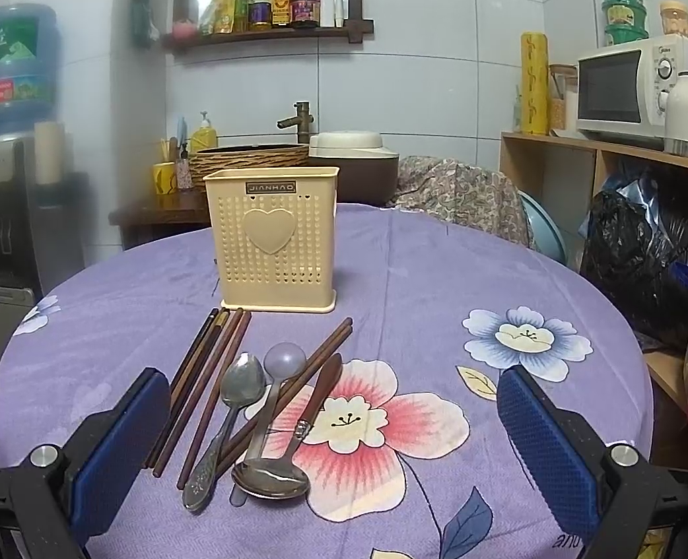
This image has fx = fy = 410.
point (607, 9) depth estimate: 77.5 centimeters
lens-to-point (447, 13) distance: 120.6 centimeters
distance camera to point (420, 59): 127.5 centimeters
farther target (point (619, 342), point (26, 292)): point (26, 292)
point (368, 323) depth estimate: 42.5 centimeters
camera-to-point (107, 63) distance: 90.0 centimeters
